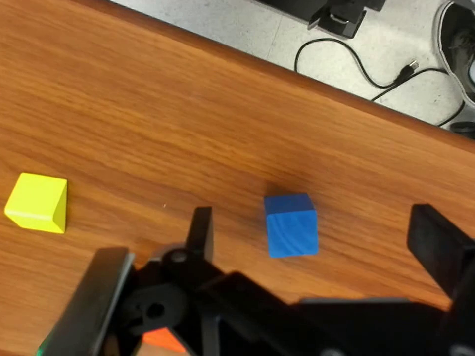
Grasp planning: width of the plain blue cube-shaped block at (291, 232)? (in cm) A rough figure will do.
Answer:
3 centimeters.
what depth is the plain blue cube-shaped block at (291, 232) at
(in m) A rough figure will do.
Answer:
0.21 meters.
